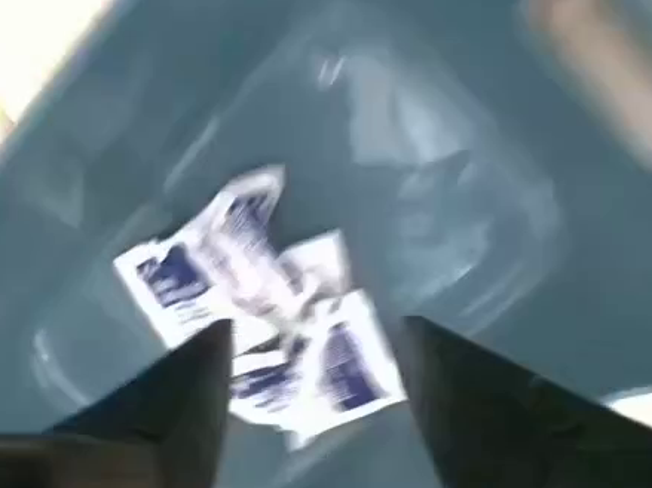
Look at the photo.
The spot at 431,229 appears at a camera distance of 6.3 inches.
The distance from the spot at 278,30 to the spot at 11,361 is 5.5 inches.
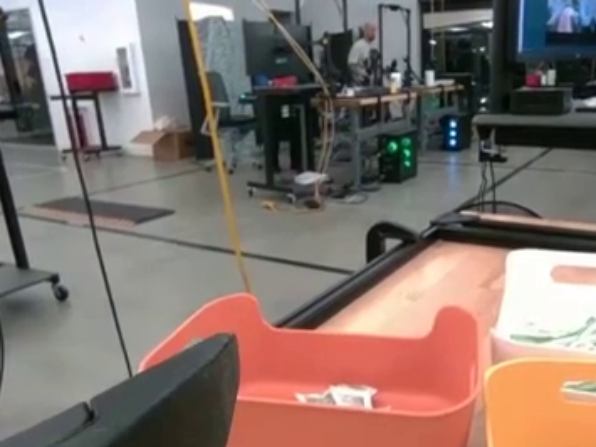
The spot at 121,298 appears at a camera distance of 96.6 inches.
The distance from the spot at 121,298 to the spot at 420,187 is 90.1 inches.
